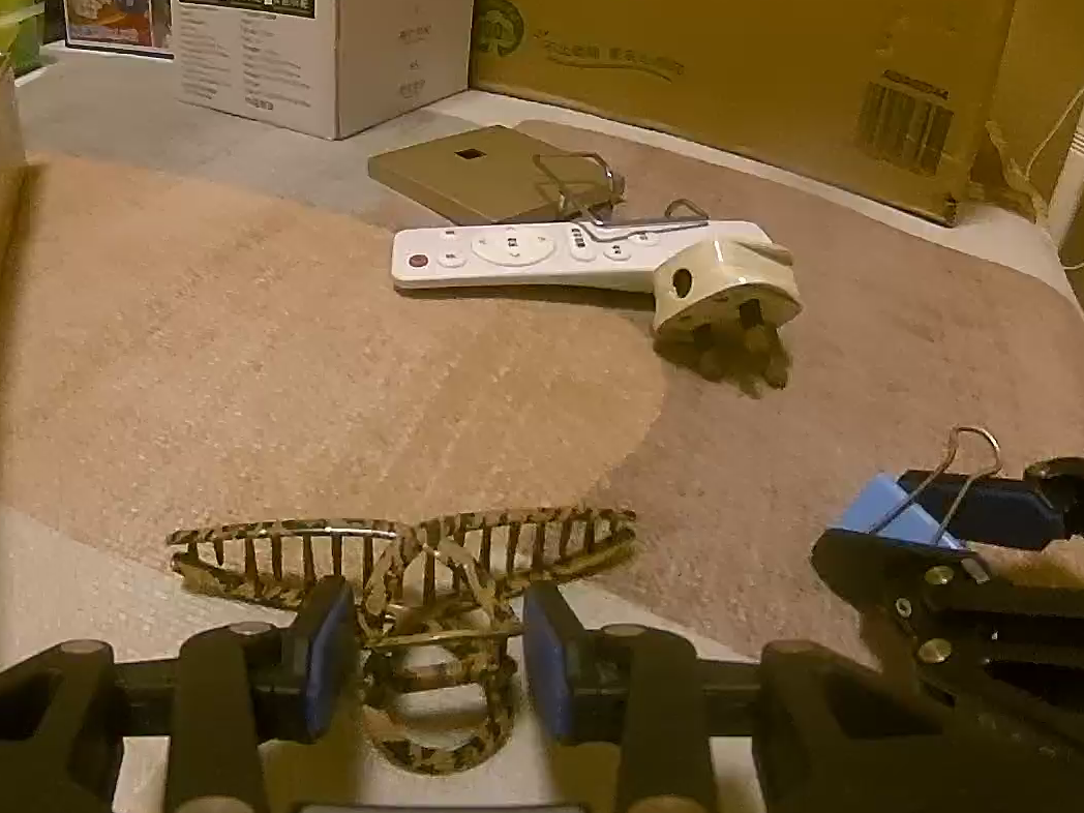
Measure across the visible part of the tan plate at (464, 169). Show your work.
Real size ≈ 11.3 cm
Opposite edges: (373, 179), (613, 170)
Size in the image = √((613 - 373)² + (179 - 170)²) = 240 px
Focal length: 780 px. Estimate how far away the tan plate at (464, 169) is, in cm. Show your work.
Depth = focal length × real size / size in the image = 780 × 11.3 / 240 = 36.7 cm
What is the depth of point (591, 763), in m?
0.144
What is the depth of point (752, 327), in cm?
24.1
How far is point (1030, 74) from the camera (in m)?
0.657
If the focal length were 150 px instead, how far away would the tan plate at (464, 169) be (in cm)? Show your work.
Depth = focal length × real size / size in the image = 150 × 11.3 / 240 = 7.1 cm
